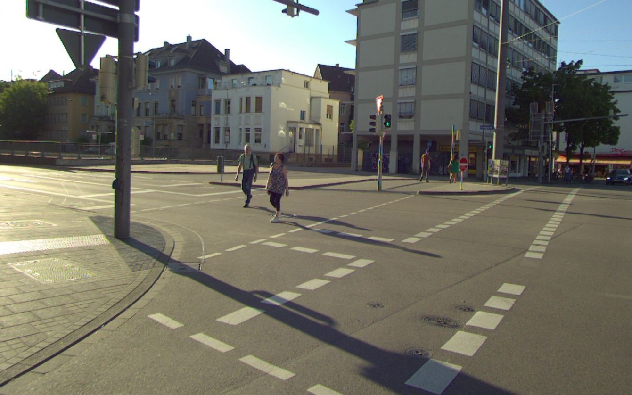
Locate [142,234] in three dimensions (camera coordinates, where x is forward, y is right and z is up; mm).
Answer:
(8616, -3217, -660)

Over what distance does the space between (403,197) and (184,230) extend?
9.42m

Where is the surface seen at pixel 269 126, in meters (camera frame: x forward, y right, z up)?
(55.61, -5.57, 8.25)

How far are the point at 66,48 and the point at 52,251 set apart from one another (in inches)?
127

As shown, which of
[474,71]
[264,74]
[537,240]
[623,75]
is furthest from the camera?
[623,75]

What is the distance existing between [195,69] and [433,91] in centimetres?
3965

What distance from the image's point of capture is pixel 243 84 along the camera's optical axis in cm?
5666

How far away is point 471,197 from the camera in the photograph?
685 inches

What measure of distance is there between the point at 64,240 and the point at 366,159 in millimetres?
42560

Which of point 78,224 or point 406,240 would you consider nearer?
point 406,240

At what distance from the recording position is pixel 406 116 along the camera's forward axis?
43.8 m

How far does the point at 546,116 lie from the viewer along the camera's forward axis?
134 ft

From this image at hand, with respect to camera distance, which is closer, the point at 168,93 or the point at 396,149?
the point at 396,149

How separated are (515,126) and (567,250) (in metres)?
45.2

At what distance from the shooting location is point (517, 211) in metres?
13.5

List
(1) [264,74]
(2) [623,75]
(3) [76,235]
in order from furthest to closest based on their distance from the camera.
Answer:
1. (2) [623,75]
2. (1) [264,74]
3. (3) [76,235]

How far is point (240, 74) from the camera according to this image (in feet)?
199

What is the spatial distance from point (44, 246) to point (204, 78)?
211ft

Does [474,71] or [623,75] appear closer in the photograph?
[474,71]

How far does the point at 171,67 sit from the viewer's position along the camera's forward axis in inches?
2671

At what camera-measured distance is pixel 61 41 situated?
768cm

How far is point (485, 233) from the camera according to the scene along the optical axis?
9644 millimetres

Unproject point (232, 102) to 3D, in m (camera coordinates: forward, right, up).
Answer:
(59.06, -10.77, 11.65)
